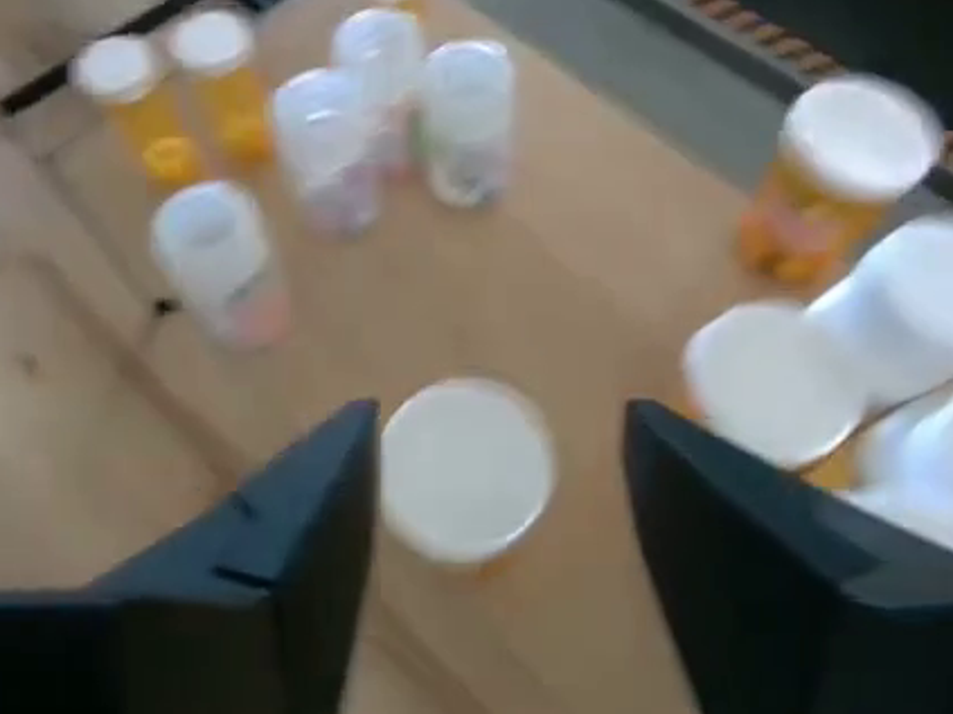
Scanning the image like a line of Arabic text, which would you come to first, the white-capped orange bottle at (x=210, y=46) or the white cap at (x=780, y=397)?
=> the white cap
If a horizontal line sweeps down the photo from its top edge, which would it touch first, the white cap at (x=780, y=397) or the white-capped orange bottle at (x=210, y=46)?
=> the white-capped orange bottle
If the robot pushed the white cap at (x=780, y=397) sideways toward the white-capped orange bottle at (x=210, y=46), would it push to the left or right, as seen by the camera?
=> left
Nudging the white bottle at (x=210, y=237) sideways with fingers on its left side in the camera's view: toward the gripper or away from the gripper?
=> toward the gripper
